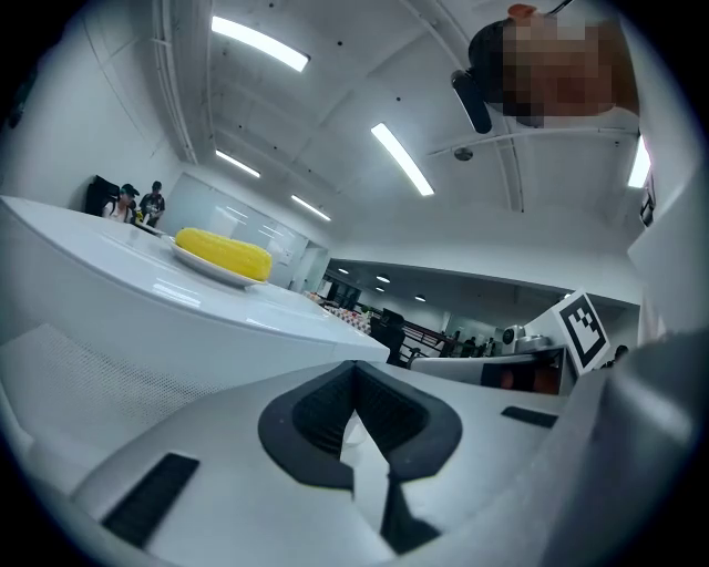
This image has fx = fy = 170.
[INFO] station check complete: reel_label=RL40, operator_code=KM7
How much distance separates the camera from the corn cob at <224, 254>?
0.18 metres.
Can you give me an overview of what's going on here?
This is a wide, tilted view of a bright white room, seen from just behind a gripper with dark-edged jaws. A yellow corn cob sits on a plate on a glossy white surface, with a couple of people in the background on the left. Someone with a blurred face is close by at the top right, below a ceiling with long bright lights.
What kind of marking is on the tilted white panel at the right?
A black-and-white square marker pattern
Give me the depth of the point at <487, 374>.
The depth is 0.10 metres.
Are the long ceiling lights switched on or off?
The long ceiling lights are switched on.
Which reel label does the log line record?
The log line records the reel label RL40.
